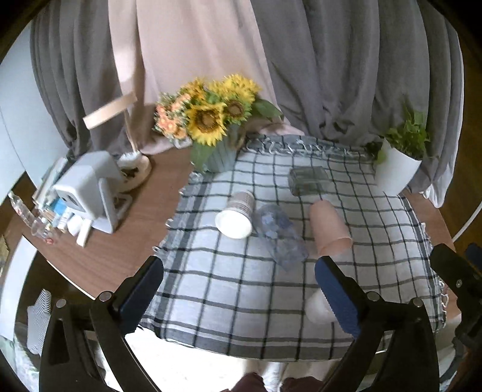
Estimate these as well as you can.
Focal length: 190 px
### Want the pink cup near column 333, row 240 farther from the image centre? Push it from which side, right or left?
left

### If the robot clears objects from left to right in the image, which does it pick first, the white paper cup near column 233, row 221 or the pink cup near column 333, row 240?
the white paper cup

